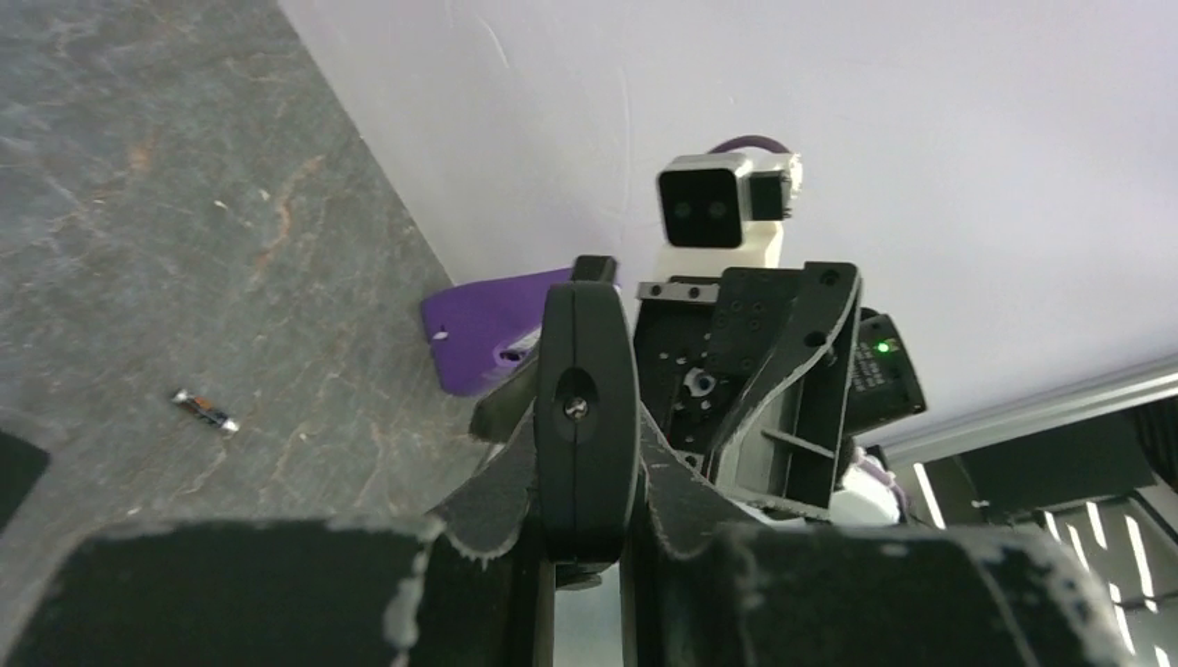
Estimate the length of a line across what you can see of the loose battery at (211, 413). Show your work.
True size ≈ 4.3 cm
Edge pixels: (176, 393), (238, 429)
Apparent size = √((238 - 176)² + (429 - 393)²) = 72 px
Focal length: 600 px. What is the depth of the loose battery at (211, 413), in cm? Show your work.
Depth = focal length × true size / apparent size = 600 × 4.3 / 72 = 35.8 cm
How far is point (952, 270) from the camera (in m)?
0.676
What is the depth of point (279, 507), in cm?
40.3
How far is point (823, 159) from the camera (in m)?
0.648
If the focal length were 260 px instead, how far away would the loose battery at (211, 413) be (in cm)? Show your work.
Depth = focal length × true size / apparent size = 260 × 4.3 / 72 = 15.5 cm
